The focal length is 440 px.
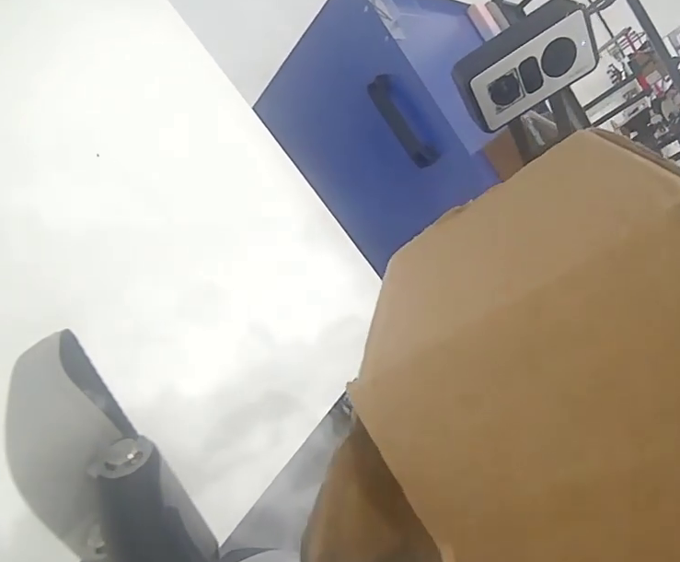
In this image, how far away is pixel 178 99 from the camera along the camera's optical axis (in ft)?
1.789

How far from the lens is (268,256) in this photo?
1.710 ft

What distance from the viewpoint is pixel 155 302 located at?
0.413 meters

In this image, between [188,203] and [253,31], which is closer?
[188,203]

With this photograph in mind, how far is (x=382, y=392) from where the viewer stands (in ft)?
0.242

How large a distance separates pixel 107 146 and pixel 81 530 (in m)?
0.462

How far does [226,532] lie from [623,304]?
384mm

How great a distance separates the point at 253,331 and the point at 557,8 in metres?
0.365

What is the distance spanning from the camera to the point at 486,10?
3.419 ft

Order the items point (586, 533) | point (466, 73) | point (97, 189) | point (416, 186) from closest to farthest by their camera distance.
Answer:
point (586, 533)
point (466, 73)
point (97, 189)
point (416, 186)

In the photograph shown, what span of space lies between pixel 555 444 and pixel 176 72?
0.616 meters

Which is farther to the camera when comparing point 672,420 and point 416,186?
point 416,186

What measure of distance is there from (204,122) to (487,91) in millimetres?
411

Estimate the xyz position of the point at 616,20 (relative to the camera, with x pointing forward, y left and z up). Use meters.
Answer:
(4.832, -3.071, 2.909)

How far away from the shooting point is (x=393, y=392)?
72 mm

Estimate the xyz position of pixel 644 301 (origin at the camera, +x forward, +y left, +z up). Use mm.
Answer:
(59, -43, -3)

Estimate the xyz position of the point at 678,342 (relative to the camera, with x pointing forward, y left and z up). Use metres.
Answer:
(0.053, -0.044, -0.008)

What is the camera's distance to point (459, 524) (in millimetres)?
56

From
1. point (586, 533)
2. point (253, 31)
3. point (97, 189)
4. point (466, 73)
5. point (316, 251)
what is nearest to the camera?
point (586, 533)

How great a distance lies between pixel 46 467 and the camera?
0.073 m

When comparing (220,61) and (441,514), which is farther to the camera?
(220,61)

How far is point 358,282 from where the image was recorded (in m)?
0.597

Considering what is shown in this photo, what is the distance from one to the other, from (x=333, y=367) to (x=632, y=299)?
45.9 cm
